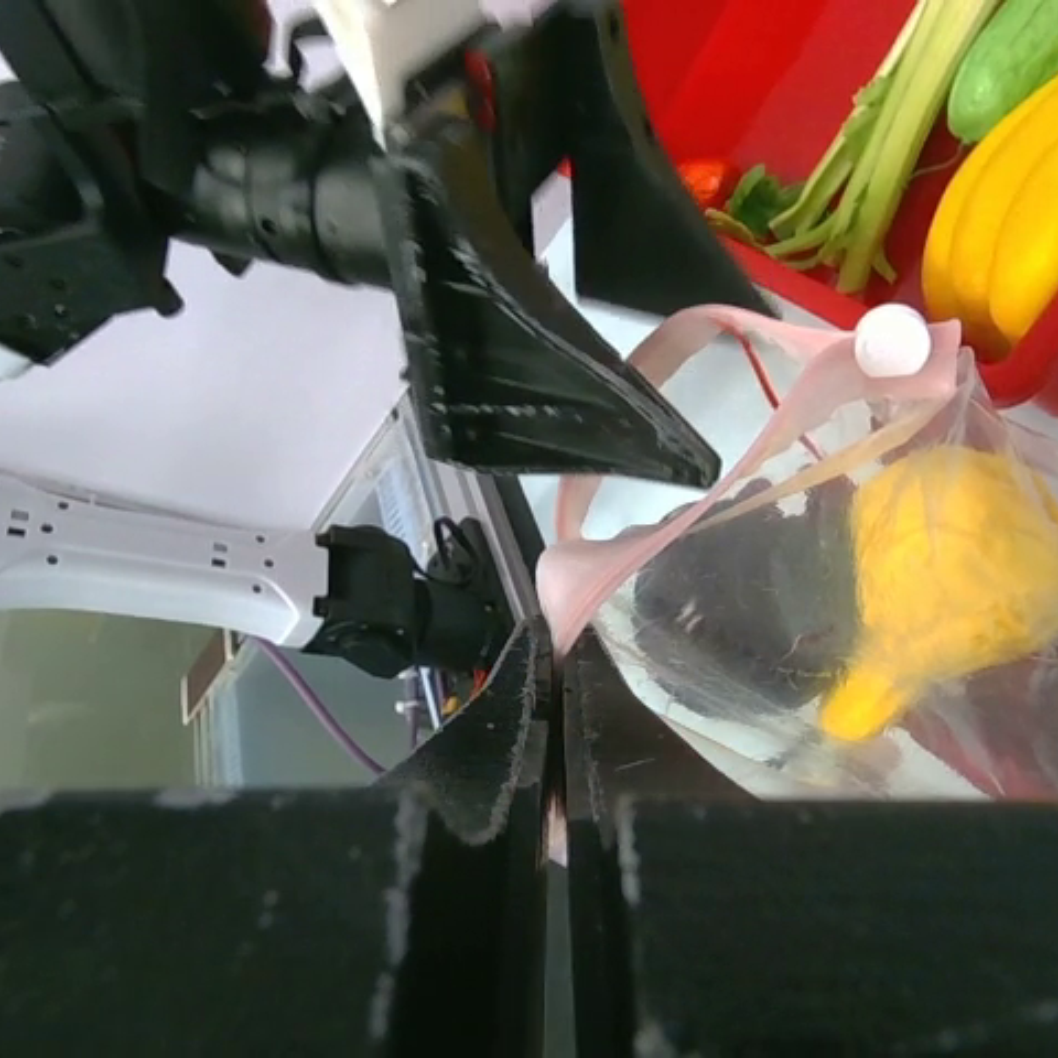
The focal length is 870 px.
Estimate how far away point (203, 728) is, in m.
1.061
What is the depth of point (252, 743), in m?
0.950
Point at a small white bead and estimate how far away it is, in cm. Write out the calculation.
Pixel: (893, 340)
Endpoints: (854, 341), (931, 341)
Size in the image = 931 − 854 = 77 px
Physical size ≈ 1.7 cm
Distance from the camera = focal length × physical size ÷ size in the image = 870 × 1.7 ÷ 77 = 19.2 cm
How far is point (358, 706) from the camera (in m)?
0.785
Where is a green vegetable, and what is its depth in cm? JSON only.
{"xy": [1030, 42], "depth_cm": 38.3}
